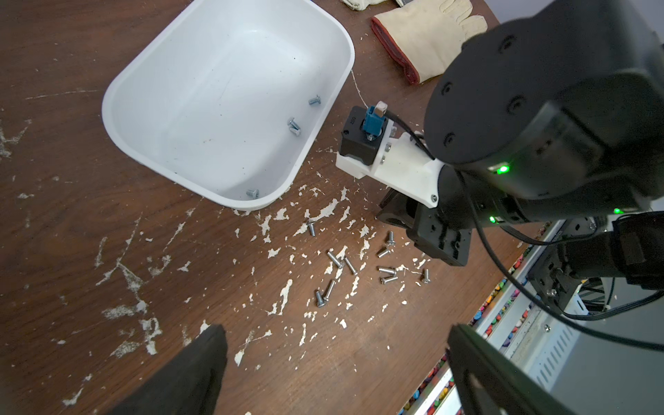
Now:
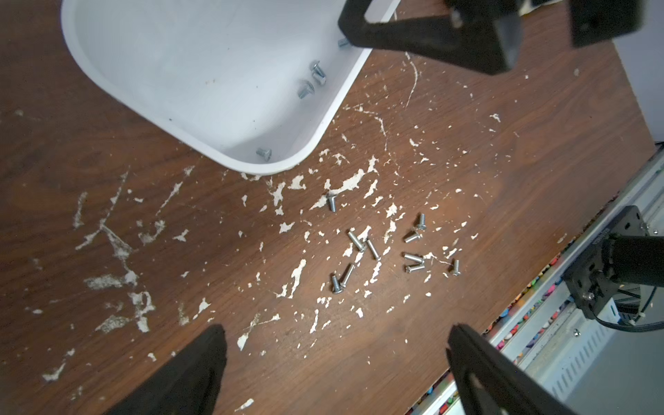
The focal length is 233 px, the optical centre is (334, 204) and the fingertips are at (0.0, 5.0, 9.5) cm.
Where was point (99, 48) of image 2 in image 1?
[124, 124]
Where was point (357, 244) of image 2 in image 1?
[336, 262]
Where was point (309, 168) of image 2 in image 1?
[291, 202]
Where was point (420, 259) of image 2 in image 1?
[393, 271]
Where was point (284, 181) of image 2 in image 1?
[270, 214]
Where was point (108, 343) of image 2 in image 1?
[121, 366]
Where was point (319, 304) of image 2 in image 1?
[306, 318]
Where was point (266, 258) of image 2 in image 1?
[257, 280]
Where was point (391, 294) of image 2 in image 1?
[370, 304]
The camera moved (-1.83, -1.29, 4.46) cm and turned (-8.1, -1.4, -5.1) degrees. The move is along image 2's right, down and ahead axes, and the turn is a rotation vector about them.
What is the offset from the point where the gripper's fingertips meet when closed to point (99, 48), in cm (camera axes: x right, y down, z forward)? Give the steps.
Same point in image 1: (124, 124)
Lens distortion: small
With the camera's turn undone = (124, 124) rotated by (8.1, 1.4, 5.1) degrees = (130, 68)
Disparity in x = 130 - 99 = 31 px
Pixels from centre = 130 - 334 = -204 px
Depth = (focal length * move right - pixels from centre * move ahead) / disparity = (233 * (-1.83) - (-204) * 4.46) / 31 = (-426.39 - (-909.84)) / 31 = 483.45 / 31 = 15.6 cm
Right of the camera ~ -15.8 cm
Down from the camera ~ -9.8 cm
Offset = (right, down, depth) - fingertips = (-15.8, -9.8, 15.6) - (0.0, 5.0, 9.5) = (-15.8, -14.8, 6.1) cm
Would closing now pinch that exact spot? no
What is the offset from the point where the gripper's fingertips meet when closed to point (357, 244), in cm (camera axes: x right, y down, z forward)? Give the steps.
Same point in image 1: (336, 262)
Lens distortion: small
With the camera's turn undone = (336, 262) rotated by (8.1, 1.4, 5.1) degrees = (338, 228)
Disparity in x = 338 - 357 = -19 px
Pixels from centre = 338 - 334 = 4 px
Depth = (focal length * move right - pixels from centre * move ahead) / disparity = (233 * (-1.83) - 4 * 4.46) / (-19) = (-426.39 - 17.84) / (-19) = -444.23 / (-19) = 23.4 cm
Right of the camera ~ 2.3 cm
Down from the camera ~ 3.8 cm
Offset = (right, down, depth) - fingertips = (2.3, 3.8, 23.4) - (0.0, 5.0, 9.5) = (2.3, -1.2, 13.9) cm
Would closing now pinch that exact spot? no
